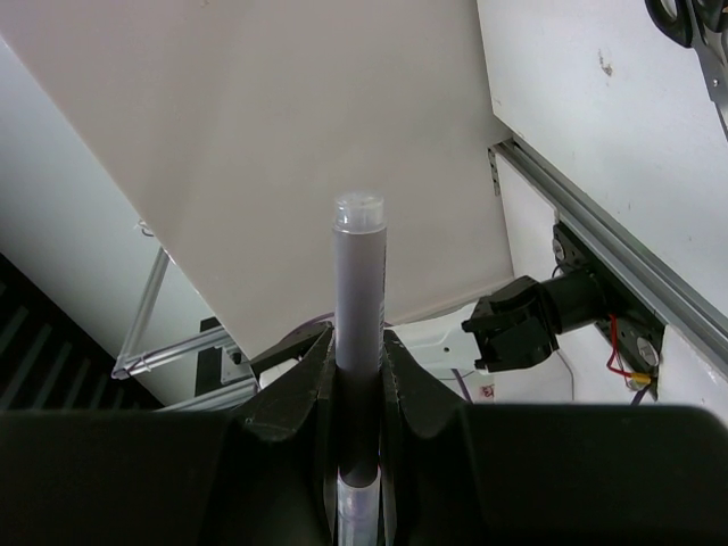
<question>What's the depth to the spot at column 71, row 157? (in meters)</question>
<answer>1.706 meters</answer>
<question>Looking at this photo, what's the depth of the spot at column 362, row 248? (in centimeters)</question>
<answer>9.4 centimeters</answer>
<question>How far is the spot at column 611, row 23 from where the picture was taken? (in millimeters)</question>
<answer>324 millimeters</answer>
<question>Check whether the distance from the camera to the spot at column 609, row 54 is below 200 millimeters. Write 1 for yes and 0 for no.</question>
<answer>0</answer>
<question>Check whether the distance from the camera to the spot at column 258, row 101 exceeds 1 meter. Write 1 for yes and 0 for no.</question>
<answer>0</answer>
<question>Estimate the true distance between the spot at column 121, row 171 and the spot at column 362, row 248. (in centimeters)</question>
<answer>64.5 centimeters</answer>
